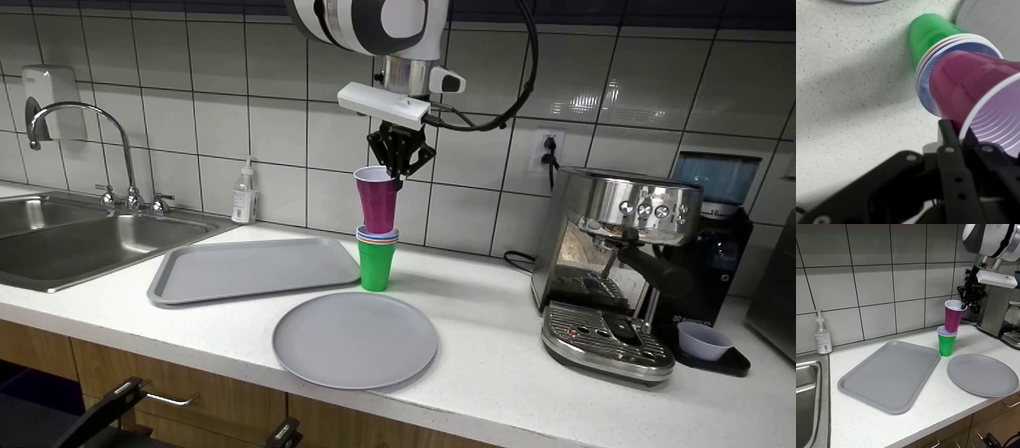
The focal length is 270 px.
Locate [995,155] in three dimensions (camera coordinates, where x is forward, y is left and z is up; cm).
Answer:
(12.4, -3.9, -1.9)

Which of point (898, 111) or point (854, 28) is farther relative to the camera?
point (898, 111)

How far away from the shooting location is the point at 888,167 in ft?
0.371

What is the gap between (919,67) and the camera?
0.266m

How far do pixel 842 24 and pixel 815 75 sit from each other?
86 millimetres

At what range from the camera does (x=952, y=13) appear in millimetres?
371

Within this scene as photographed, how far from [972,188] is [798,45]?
1.084 feet

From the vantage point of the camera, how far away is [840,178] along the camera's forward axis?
53.5 cm

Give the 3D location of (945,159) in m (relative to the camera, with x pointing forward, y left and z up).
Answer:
(0.120, -0.016, -0.021)

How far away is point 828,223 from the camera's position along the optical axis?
0.276ft

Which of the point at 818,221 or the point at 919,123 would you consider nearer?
the point at 818,221

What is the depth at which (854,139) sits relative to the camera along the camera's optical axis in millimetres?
478

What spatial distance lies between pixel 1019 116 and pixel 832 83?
0.915 ft

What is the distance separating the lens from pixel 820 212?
0.089 metres

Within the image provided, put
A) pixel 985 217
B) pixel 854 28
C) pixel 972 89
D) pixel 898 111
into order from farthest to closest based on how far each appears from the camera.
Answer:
pixel 898 111 → pixel 854 28 → pixel 972 89 → pixel 985 217

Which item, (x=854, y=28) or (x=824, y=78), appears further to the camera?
(x=824, y=78)

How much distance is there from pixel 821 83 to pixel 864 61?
70mm

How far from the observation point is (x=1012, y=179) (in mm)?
99

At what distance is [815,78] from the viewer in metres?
0.390

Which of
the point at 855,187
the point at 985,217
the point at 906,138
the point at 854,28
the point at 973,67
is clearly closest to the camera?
the point at 985,217

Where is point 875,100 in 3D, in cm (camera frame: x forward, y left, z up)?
(43.5, 5.2, 1.9)

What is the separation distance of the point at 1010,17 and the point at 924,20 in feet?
0.442

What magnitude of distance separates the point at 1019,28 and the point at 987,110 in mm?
237
